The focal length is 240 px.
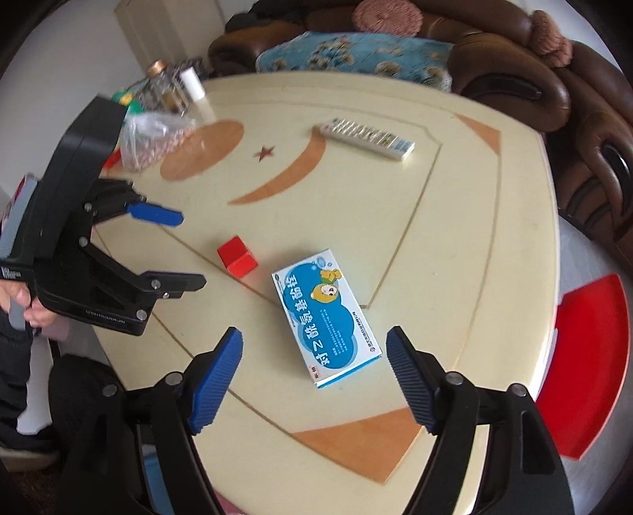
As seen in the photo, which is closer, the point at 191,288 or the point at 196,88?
the point at 191,288

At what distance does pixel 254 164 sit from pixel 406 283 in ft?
0.92

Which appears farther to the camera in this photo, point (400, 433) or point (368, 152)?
point (368, 152)

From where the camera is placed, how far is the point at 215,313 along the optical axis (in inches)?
9.66

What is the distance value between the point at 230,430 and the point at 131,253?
31.4 centimetres

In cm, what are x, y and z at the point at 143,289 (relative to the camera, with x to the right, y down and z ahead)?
(-10.8, 1.4, 12.6)

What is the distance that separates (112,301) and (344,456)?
21.3 cm

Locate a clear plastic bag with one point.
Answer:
(154,139)

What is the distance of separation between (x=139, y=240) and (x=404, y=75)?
0.94m

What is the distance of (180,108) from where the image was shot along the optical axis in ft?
1.73

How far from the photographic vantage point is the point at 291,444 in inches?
6.93

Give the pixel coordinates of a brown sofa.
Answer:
[514,52]

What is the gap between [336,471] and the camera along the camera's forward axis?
6.23 inches

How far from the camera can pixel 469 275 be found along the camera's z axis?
214 millimetres

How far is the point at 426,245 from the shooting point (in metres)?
0.24

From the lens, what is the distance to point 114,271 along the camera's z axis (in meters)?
0.12

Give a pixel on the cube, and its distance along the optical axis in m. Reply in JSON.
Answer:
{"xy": [237, 256], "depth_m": 0.235}

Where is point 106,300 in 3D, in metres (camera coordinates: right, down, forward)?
(-0.120, 0.019, 0.101)

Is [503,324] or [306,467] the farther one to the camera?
[503,324]

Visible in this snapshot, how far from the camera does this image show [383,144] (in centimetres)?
29.1
